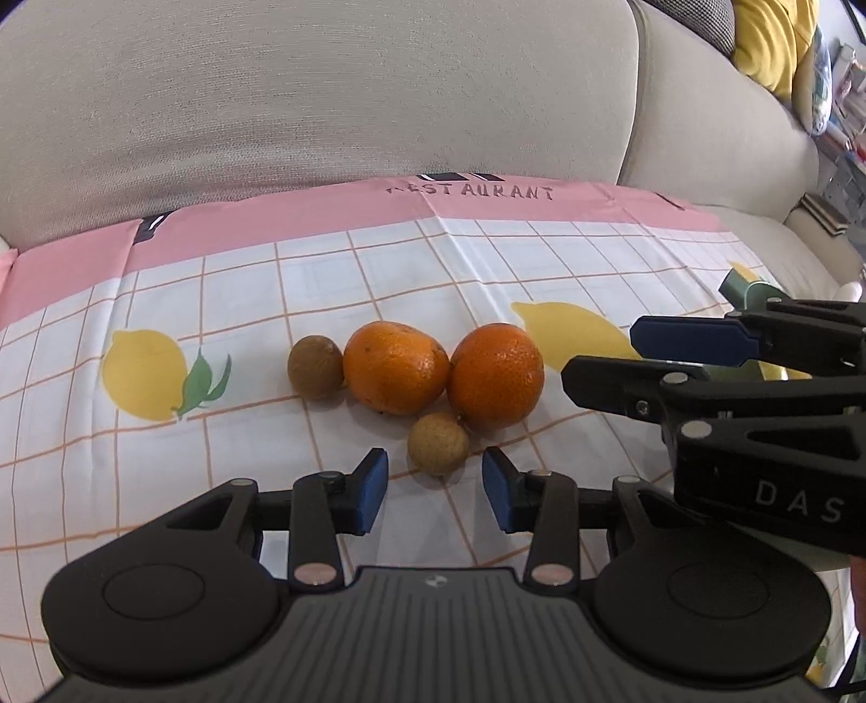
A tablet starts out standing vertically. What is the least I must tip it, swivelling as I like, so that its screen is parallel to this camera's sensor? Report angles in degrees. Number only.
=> 50
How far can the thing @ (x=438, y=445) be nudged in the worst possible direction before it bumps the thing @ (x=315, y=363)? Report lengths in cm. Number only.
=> 3.8
